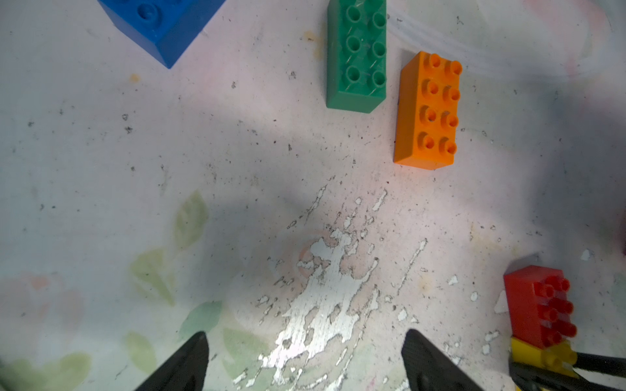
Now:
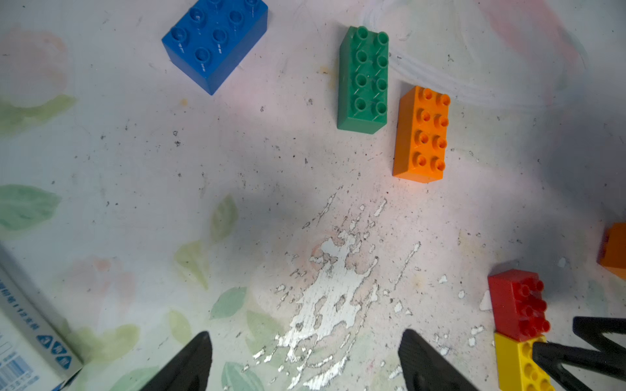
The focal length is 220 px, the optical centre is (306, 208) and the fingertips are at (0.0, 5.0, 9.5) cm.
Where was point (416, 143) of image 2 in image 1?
[421, 121]
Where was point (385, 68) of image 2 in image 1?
[382, 29]
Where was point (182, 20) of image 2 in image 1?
out of view
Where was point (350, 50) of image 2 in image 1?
[340, 7]
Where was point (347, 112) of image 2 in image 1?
[337, 84]
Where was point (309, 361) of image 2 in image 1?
[300, 382]
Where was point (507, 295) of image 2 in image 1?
[526, 295]
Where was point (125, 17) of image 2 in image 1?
out of view
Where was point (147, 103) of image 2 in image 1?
[87, 80]
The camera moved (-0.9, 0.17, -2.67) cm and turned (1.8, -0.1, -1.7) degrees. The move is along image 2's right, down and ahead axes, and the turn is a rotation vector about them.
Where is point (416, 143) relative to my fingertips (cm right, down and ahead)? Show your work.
In image 1: (421, 121)
Lens distortion: small, but non-square pixels can throw off triangulation
Estimated depth ≈ 16.6 cm
Right of the camera ≈ 8.4 cm
Down from the camera ≈ -4.6 cm
Offset = (right, down, depth) - fingertips = (8.4, -4.6, 16.6) - (0.0, 5.0, 9.5) = (8.4, -9.6, 7.1) cm
Between the fingers? no
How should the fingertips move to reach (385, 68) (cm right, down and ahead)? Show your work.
In image 1: (382, 29)
Lens distortion: small
Without the rotation = (382, 29) rotated by (-1.8, 0.1, 1.7) degrees = (386, 42)
Parallax in y = 42 - 68 = -26 px
Pixels from centre = 42 - 208 = -166 px
Depth = (focal length · move down - pixels from centre · move ahead) / parallax = (220 · 0.17 - (-166) · (-2.67)) / (-26) = (37.4 - 443.22) / (-26) = -405.82 / (-26) = 15.6 cm
Right of the camera ≈ 5.6 cm
Down from the camera ≈ -9.3 cm
Offset = (right, down, depth) - fingertips = (5.6, -9.3, 15.6) - (0.0, 5.0, 9.5) = (5.6, -14.3, 6.1) cm
Between the fingers? no
